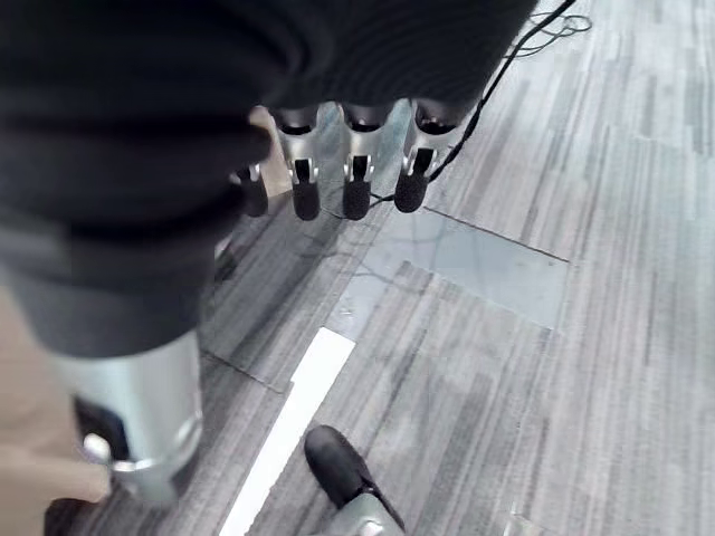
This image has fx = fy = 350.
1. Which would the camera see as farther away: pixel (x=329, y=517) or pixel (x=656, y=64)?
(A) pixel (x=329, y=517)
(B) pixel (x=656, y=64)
B
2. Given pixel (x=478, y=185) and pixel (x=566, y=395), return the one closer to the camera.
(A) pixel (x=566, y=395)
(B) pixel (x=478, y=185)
A
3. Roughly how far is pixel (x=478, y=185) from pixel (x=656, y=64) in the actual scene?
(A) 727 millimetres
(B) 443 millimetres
A
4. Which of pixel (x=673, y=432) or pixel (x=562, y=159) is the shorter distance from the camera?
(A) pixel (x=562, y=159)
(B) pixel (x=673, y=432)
B
